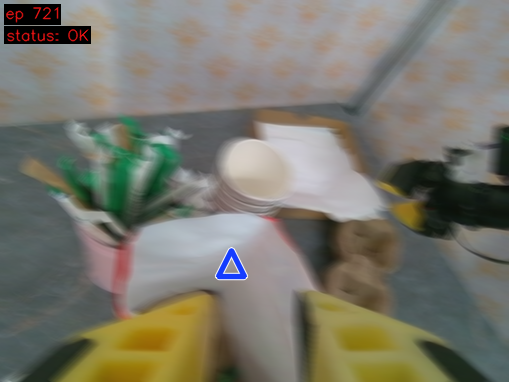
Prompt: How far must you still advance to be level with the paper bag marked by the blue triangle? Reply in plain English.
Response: Along where the gripper points, the separation between its tips and the paper bag marked by the blue triangle is 174 mm.

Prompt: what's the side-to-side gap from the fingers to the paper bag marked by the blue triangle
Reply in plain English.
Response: The horizontal offset in the image from the tool tip to the paper bag marked by the blue triangle is 23 mm to the left.

